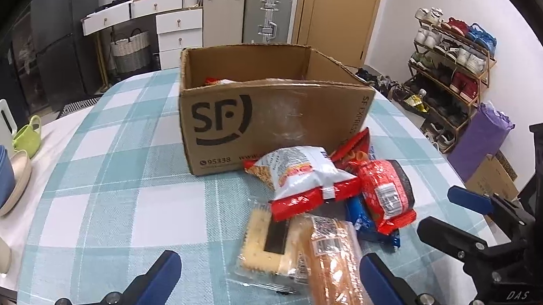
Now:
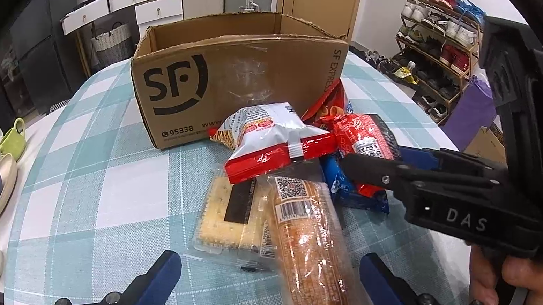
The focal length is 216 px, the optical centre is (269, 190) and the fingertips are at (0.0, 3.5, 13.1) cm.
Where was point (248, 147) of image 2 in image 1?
[291, 190]
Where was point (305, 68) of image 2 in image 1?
[335, 113]
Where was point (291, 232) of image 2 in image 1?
[325, 264]
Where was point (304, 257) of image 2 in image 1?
[335, 284]
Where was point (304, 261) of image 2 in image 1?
[334, 287]
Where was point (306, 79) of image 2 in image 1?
[336, 123]
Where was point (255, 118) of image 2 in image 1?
[296, 162]
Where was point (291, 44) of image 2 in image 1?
[328, 91]
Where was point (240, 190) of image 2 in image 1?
[277, 223]
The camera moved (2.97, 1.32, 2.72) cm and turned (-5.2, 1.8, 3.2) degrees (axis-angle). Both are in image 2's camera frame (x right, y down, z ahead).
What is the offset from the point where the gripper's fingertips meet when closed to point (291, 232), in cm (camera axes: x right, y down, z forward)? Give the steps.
Match in image 1: (325, 264)
Lens distortion: too large to triangulate
Estimated depth ≈ 13.0 cm
Right of the camera = (x - centre x) * depth / focal length = (291 - 269) * 13.0 / 216 = 1.3 cm
Down from the camera = (y - centre y) * depth / focal length = (232 - 190) * 13.0 / 216 = 2.5 cm
Offset = (right, down, depth) - fingertips = (1.3, 2.5, 13.0) - (0.0, 3.5, 13.1) = (1.3, -1.0, -0.1) cm
Between the fingers? yes
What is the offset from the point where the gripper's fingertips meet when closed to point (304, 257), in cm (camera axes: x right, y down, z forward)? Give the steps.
Match in image 1: (335, 284)
Lens distortion: too large to triangulate
Estimated depth ≈ 12.2 cm
Right of the camera ≈ 2.1 cm
Down from the camera ≈ 3.9 cm
Offset = (right, down, depth) - fingertips = (2.1, 3.9, 12.2) - (0.0, 3.5, 13.1) = (2.1, 0.4, -0.9) cm
Between the fingers? maybe
